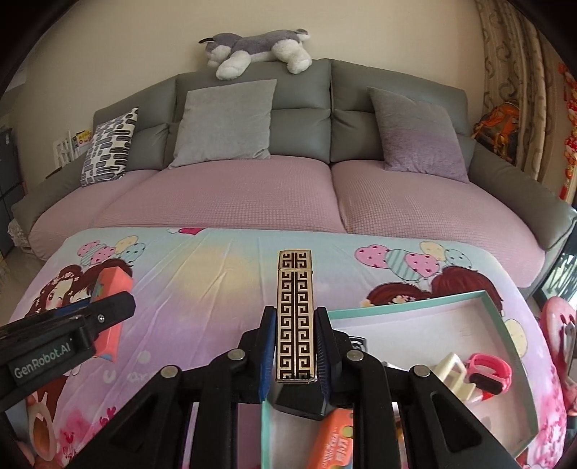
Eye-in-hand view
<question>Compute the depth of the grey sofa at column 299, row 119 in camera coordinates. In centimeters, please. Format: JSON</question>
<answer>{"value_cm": 80.5}</answer>
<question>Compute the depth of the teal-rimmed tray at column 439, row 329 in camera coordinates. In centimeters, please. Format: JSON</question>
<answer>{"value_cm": 21.7}</answer>
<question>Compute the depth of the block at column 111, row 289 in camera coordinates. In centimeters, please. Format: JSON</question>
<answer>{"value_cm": 11.8}</answer>
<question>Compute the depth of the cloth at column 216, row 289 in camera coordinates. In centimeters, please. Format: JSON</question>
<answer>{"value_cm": 28.4}</answer>
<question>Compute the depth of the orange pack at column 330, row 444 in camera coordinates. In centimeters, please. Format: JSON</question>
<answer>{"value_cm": 11.8}</answer>
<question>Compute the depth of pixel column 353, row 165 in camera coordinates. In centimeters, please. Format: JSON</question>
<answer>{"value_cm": 76.6}</answer>
